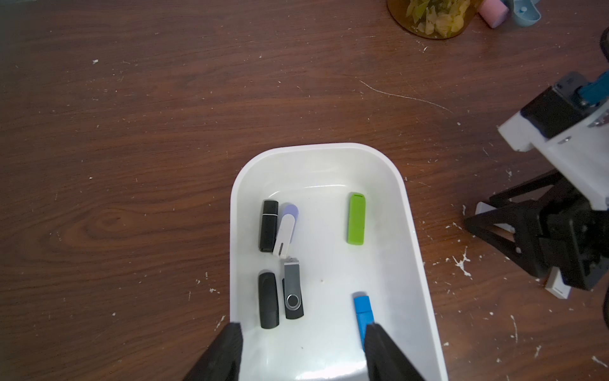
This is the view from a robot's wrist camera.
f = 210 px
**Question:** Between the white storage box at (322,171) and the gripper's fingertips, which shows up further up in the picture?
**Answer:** In the picture, the white storage box at (322,171) appears further up.

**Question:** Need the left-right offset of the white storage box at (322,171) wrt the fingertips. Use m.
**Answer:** Close to 0.022 metres to the right.

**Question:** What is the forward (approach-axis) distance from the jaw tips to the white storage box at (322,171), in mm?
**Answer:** 179 millimetres forward.

